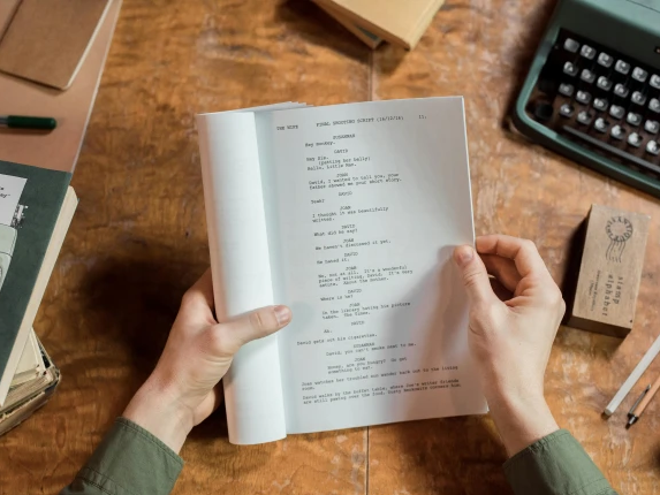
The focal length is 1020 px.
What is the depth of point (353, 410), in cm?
95.0
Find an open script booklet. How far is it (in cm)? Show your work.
Location: (342, 260)
Edge pixels: (328, 108), (356, 426)
Apparent span = √((356 - 328)² + (426 - 108)²) = 319 px
True span ≈ 29.6 cm
Distance = focal length · true span / apparent span = 1020 · 29.6 / 319 = 94.6 cm
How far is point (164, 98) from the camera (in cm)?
103.3
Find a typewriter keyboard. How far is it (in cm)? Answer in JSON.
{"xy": [655, 122], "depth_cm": 101.5}
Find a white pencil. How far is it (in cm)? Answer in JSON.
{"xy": [655, 349], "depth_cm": 98.3}
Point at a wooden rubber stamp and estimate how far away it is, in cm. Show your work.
Location: (609, 271)
Edge pixels: (600, 333), (620, 210)
Apparent span = √((620 - 600)² + (333 - 210)²) = 125 px
True span ≈ 12.0 cm
Distance = focal length · true span / apparent span = 1020 · 12.0 / 125 = 97.9 cm
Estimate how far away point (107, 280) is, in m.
0.987
